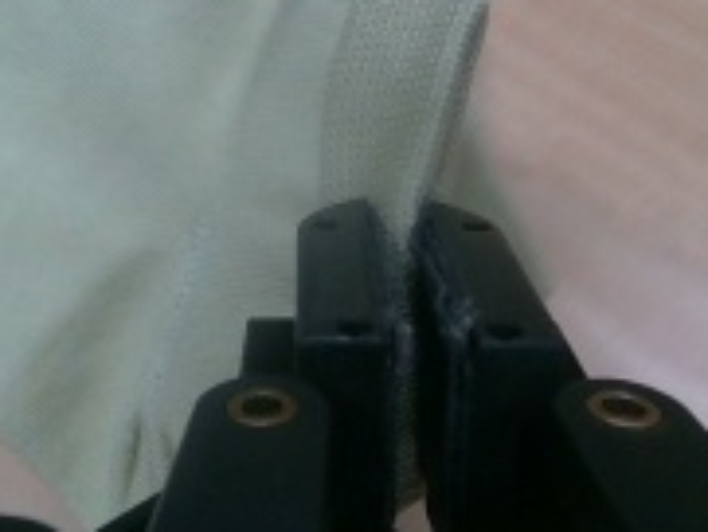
1. Quick one: depth of point x=655, y=138?
19.3 centimeters.
2. Which lies at a shorter distance from the camera: point x=95, y=420 or point x=616, y=150?
Point x=95, y=420.
3. Check whether the distance from the camera to point x=639, y=447 is below 10 centimeters.
Yes.
4. From where the camera is, is point x=678, y=217 the more distant one compared to point x=197, y=193?
Yes.
5. Please report the distance between the lens and point x=13, y=463.
15.8 centimeters.
